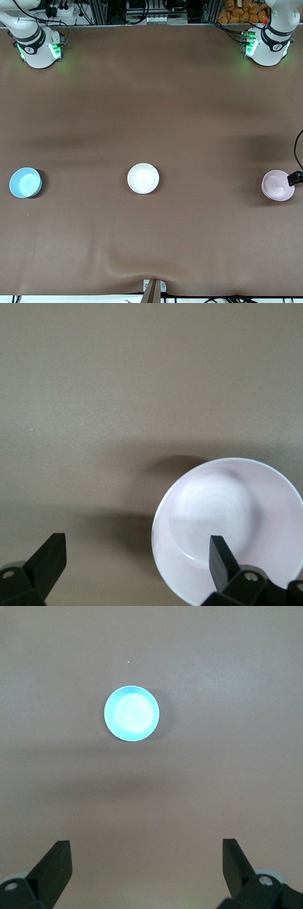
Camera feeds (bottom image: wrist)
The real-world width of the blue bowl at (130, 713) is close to 122 mm.
